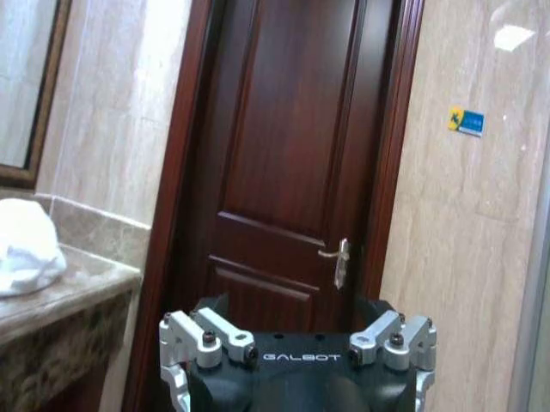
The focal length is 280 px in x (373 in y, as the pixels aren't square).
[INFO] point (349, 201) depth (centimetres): 109
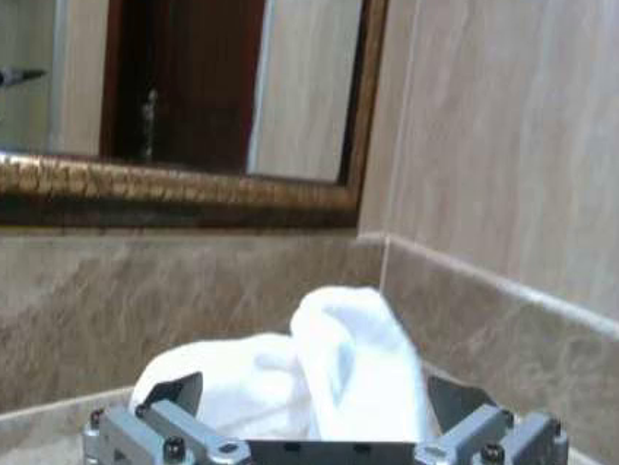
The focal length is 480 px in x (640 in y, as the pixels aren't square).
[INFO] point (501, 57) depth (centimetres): 63
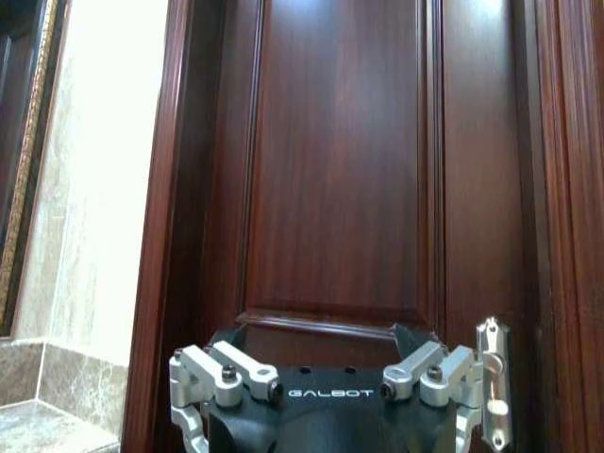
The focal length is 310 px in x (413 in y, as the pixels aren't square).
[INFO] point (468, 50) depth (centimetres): 55
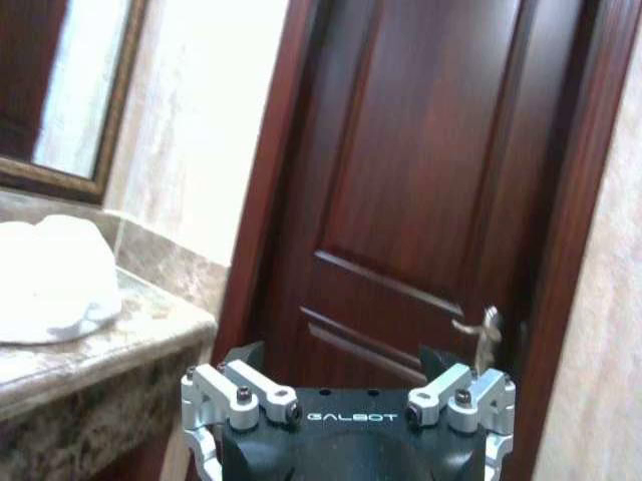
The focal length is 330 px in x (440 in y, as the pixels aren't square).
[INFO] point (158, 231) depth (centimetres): 95
